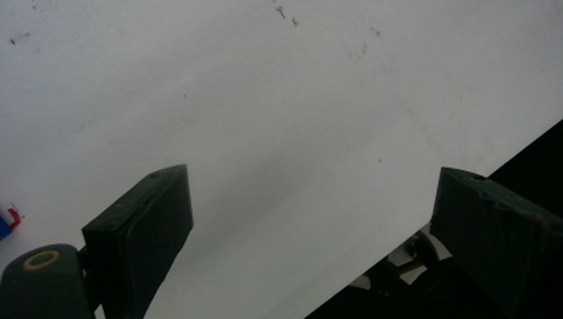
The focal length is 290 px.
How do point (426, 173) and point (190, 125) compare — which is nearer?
point (190, 125)

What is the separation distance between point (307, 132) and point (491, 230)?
11.7 cm

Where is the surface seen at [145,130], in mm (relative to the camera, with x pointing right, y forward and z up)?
(-77, 163, 16)

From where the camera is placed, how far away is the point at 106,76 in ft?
0.520

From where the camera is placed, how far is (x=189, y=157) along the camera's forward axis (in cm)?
16.7

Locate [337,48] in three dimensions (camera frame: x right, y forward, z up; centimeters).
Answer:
(3.5, 17.7, 6.9)

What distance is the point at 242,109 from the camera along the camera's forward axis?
17.0cm

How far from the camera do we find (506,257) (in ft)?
0.221

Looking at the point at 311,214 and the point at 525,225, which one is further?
the point at 311,214

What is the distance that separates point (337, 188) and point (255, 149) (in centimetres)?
5.7

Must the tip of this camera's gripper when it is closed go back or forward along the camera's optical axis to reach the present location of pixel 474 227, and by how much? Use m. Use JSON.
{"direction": "back", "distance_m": 0.036}

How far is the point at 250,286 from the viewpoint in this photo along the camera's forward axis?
0.176 meters

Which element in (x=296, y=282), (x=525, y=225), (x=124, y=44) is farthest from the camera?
(x=296, y=282)

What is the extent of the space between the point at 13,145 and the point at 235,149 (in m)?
0.118

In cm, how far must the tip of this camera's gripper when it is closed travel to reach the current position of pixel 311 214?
7.1

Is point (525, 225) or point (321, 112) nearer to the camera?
point (525, 225)

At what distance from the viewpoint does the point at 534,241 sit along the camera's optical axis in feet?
0.198

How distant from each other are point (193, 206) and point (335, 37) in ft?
0.437

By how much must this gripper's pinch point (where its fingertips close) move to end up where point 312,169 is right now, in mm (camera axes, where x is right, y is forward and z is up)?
(9, 65, 2)

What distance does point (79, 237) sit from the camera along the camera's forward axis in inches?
6.29

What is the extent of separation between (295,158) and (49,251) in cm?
13.0

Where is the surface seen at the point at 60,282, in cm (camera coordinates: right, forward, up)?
(-4.2, 5.5, -2.3)

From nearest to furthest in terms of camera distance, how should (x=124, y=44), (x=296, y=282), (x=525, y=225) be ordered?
1. (x=525, y=225)
2. (x=124, y=44)
3. (x=296, y=282)

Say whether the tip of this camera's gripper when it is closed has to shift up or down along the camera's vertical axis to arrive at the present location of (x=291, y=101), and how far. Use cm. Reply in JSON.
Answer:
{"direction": "up", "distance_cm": 4.3}

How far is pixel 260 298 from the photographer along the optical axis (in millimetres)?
177

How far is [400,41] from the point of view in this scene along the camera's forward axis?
0.183 m

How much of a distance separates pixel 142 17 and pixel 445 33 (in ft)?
0.615
